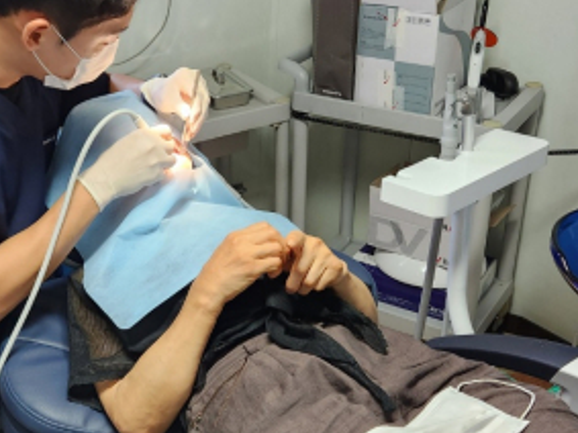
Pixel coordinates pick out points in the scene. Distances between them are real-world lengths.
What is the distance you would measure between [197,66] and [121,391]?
64.8 inches

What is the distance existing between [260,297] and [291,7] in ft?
5.41

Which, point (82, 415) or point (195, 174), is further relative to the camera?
point (195, 174)

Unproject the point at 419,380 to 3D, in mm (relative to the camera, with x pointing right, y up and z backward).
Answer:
(163, -208, -1090)

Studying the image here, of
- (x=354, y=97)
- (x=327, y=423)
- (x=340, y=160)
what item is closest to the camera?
(x=327, y=423)

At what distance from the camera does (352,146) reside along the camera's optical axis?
2603mm

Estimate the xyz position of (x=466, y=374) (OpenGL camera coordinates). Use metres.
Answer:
(0.22, -0.20, -1.10)

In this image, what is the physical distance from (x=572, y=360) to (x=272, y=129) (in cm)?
158

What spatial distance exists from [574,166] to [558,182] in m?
0.07

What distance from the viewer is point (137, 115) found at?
1297 mm

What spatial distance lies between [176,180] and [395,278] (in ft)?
3.53

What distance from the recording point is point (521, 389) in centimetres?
105

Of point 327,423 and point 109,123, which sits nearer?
point 327,423

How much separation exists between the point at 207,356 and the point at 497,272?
1510 millimetres

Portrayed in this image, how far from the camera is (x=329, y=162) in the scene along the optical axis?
8.94ft

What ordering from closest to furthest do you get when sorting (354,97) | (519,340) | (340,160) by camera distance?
(519,340)
(354,97)
(340,160)

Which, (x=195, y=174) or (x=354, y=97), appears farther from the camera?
(x=354, y=97)

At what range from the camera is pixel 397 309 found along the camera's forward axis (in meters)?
2.22

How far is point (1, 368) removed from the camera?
3.64 feet

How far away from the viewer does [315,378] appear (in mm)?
1050

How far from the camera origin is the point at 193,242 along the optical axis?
1.18m

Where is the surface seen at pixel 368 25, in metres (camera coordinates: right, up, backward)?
(0.18, 0.45, -2.02)

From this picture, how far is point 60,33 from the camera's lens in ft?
3.75
